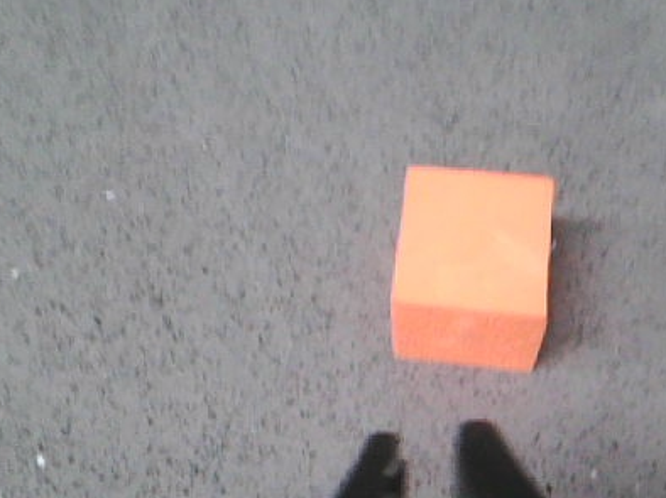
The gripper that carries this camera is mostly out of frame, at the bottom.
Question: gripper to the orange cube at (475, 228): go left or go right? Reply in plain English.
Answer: To reach the orange cube at (475, 228), the hand has to go right.

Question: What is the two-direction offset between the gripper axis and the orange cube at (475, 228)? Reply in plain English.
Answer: The alignment correction needed for the orange cube at (475, 228) in the end effector's frame is 1.4 centimeters right and 2.9 centimeters down.

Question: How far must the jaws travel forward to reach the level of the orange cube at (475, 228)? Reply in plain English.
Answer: The approach depth from the fingertips to the orange cube at (475, 228) is about 20.7 centimeters.

